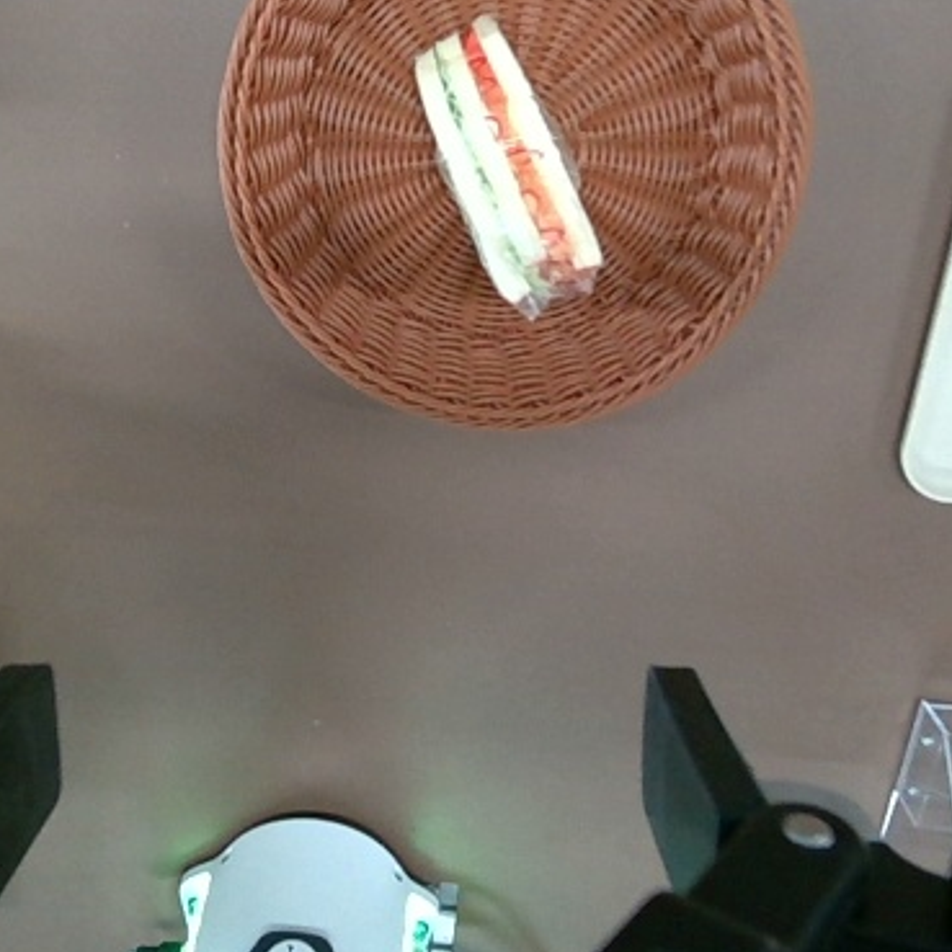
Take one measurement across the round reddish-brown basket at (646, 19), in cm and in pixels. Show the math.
Real span ≈ 29.0 cm
Opposite edges: (220, 130), (808, 130)
Apparent span = 808 − 220 = 588 px
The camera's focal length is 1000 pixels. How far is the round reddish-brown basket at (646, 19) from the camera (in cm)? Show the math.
Depth = focal length × real span ÷ apparent span = 1000 × 29.0 ÷ 588 = 49.3 cm
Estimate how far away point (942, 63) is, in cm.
52.6
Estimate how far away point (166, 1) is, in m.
0.529
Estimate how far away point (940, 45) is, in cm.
52.3
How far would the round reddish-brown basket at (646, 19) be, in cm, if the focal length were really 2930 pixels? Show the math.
Depth = focal length × real span ÷ apparent span = 2930 × 29.0 ÷ 588 = 144.5 cm
